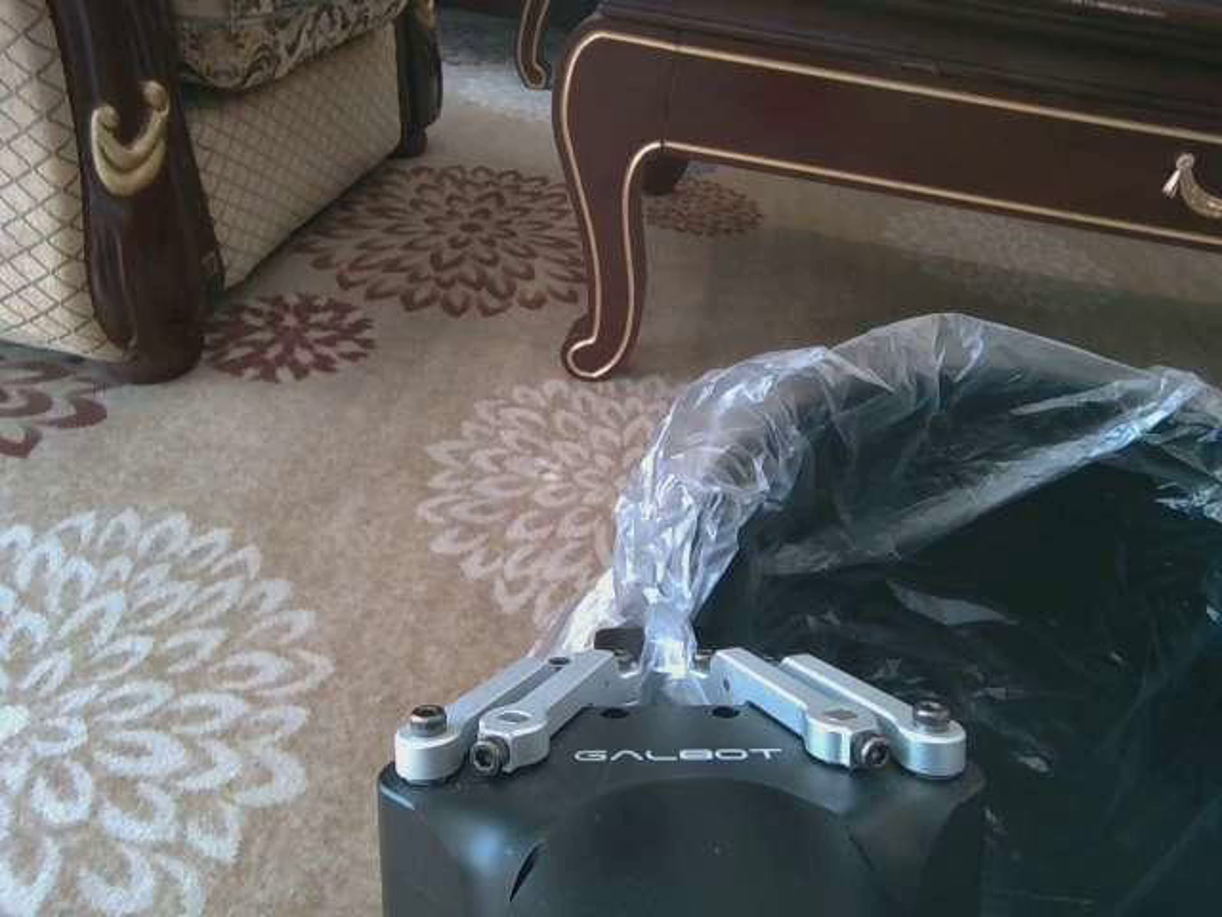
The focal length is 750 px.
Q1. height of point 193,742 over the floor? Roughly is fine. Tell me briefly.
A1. Its height is 0 millimeters.

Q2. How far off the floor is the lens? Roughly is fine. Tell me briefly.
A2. The camera is at 569 millimeters.

